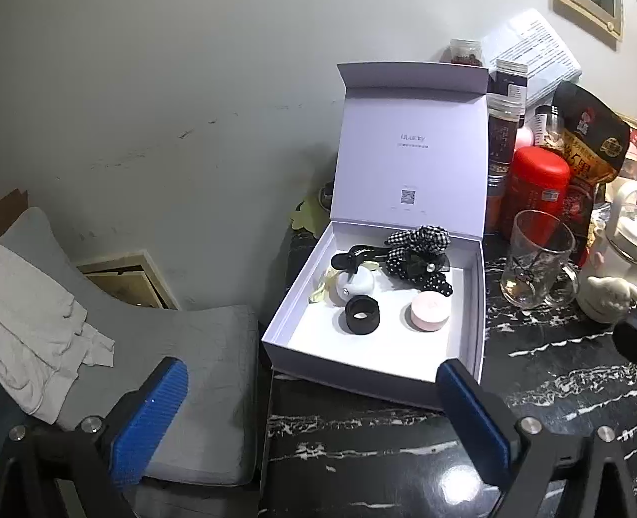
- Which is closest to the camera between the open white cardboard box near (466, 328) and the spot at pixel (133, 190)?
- the open white cardboard box near (466, 328)
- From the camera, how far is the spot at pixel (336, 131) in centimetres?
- 56.0 cm
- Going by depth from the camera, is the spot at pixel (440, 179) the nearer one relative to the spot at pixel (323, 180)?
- yes
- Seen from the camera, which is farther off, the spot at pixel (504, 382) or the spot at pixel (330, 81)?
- the spot at pixel (330, 81)
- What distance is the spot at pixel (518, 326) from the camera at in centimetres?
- 33.5 cm
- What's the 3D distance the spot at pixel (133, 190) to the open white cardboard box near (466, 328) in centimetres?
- 74.4 cm
